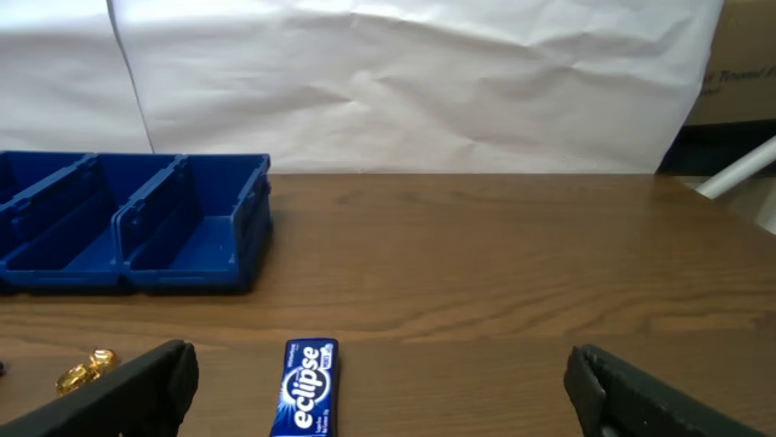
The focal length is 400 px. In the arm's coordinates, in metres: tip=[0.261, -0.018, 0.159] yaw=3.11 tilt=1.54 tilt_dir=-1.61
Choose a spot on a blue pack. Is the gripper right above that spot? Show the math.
Blue pack: at (306, 418)
Spot straight below the gripper: below the image
Gap right in the image ≈ -0.046 m
Gap up in the image ≈ 0.077 m
Image right, in the arm's axes = (cos(yaw), sin(yaw)) = (cos(3.11), sin(3.11)) = (-1.000, 0.032)
Image up, in the arm's axes = (-sin(yaw), cos(yaw)) = (-0.032, -1.000)
Move = gap right × image right + gap up × image up = -0.046 × (-1.000, 0.032) + 0.077 × (-0.032, -1.000) = (0.044, -0.078) m
New position = tip + move = (0.261, -0.018) + (0.044, -0.078) = (0.305, -0.096) m
Length of the move = √(0.044² + (-0.078)²) = 0.090 m
Lined up (within 0.02 m)? 0.090 ≥ 0.02, so no
